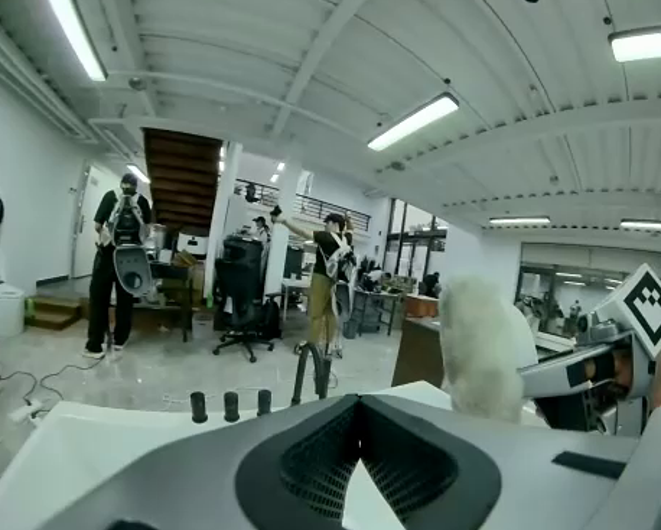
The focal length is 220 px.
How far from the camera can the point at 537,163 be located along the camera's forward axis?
1992mm

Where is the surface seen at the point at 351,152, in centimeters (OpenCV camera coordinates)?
(29.1, -174.0, 322.2)

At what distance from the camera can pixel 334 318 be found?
237.1 centimetres

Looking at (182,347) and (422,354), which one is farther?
(182,347)

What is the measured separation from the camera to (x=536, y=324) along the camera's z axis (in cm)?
309.0

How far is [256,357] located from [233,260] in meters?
1.00

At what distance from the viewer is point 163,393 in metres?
1.26

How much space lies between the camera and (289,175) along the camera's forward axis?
3.08 metres

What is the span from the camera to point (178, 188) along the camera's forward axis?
3.49 m

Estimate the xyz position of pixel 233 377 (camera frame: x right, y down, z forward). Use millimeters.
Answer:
(-858, 940, 1676)

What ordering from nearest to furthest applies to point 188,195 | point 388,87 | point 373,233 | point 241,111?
1. point 388,87
2. point 241,111
3. point 188,195
4. point 373,233

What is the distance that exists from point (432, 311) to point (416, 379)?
2914 mm

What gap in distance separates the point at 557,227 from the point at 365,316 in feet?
15.56

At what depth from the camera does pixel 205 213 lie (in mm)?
4098

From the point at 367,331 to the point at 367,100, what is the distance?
10.844ft

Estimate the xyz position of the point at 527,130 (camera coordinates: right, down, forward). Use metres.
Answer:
(1.825, -1.375, 1.473)

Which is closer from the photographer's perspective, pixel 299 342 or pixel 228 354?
pixel 228 354

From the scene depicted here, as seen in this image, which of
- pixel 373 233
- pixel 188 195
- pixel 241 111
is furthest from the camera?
pixel 373 233

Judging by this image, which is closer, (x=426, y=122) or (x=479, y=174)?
(x=426, y=122)

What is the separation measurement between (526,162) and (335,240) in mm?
2670

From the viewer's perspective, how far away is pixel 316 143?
3.13 metres

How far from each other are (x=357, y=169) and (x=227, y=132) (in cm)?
198.6

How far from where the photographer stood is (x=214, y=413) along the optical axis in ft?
1.80
